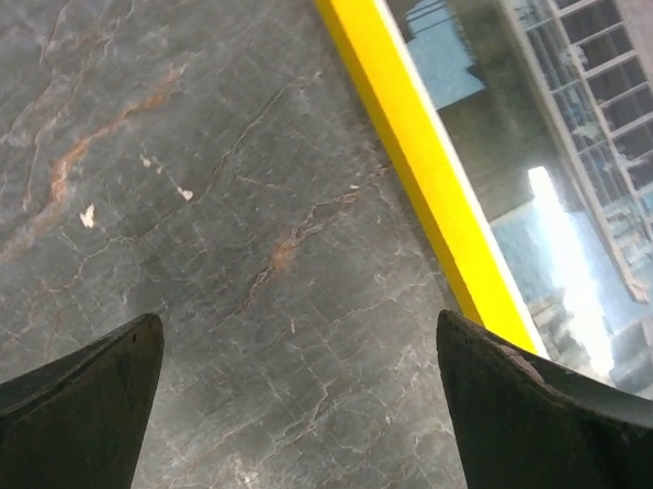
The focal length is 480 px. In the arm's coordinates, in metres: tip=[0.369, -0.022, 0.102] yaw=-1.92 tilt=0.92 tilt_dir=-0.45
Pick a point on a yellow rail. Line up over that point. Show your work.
Yellow rail: pixel (362, 26)
Going straight down, the gripper lands at: (275, 307)
Error right in the picture ~ 0.042 m
Error up in the picture ~ 0.139 m
Picture right, in the arm's axes = (cos(yaw), sin(yaw)) = (cos(-1.92), sin(-1.92)) = (-0.342, -0.940)
Picture up, in the arm's axes = (-sin(yaw), cos(yaw)) = (0.940, -0.342)
Move = error right * picture right + error up * picture up = 0.042 * (-0.342, -0.940) + 0.139 * (0.940, -0.342) = (0.116, -0.087) m
Goal = tip + move = (0.369, -0.022) + (0.116, -0.087) = (0.485, -0.109) m
Distance to move = sqrt(0.116**2 + (-0.087)**2) = 0.145 m
Lined up already (within 0.02 m)? 0.145 >= 0.02, so no
